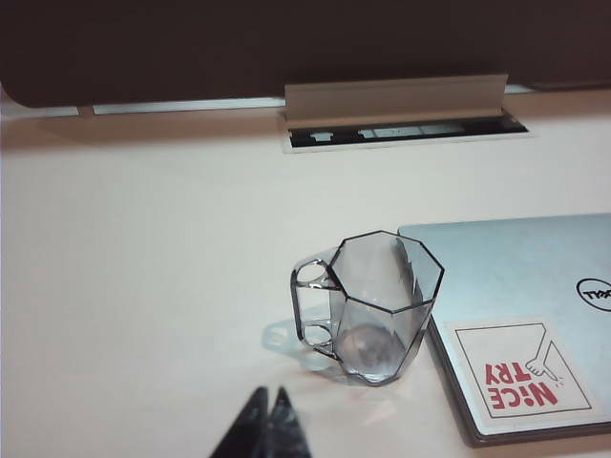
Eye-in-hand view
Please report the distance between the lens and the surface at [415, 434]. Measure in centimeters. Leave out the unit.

32.1

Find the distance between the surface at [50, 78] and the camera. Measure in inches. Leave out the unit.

25.4

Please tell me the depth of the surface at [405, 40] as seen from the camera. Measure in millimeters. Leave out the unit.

687

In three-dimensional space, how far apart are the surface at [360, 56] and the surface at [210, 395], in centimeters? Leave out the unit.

56.1

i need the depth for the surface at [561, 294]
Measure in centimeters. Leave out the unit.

40.1

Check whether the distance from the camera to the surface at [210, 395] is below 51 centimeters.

yes

